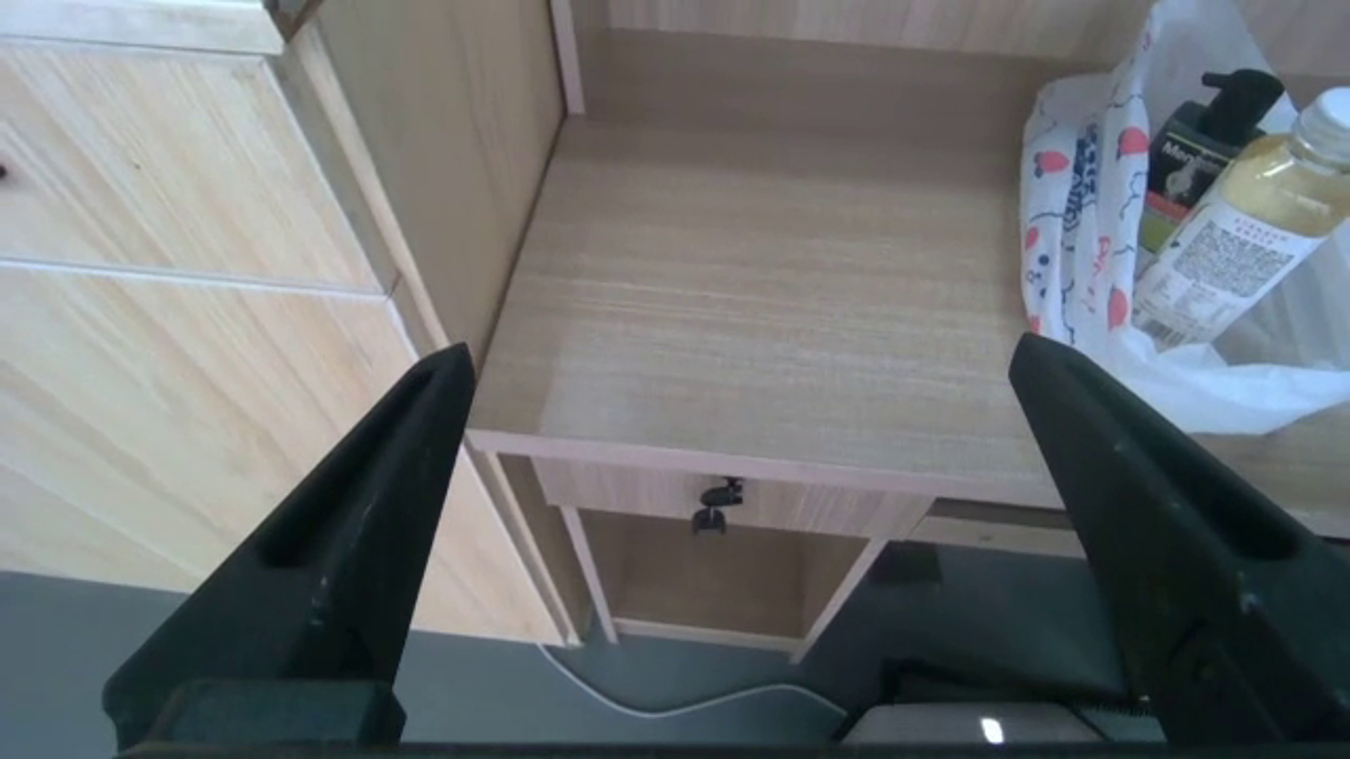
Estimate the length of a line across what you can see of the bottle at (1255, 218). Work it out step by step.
Physical span ≈ 6.2 cm
Opposite edges: (1219, 182), (1300, 263)
Span in pixels = √((1300 - 1219)² + (263 - 182)²) = 115 px
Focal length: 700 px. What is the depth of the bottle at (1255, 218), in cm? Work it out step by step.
Distance = focal length · physical span / span in pixels = 700 · 6.2 / 115 = 37.7 cm
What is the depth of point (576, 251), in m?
0.52
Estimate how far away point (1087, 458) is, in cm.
10.5
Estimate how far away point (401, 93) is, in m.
0.33
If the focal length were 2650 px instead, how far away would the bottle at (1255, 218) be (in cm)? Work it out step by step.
Distance = focal length · physical span / span in pixels = 2650 · 6.2 / 115 = 142.9 cm
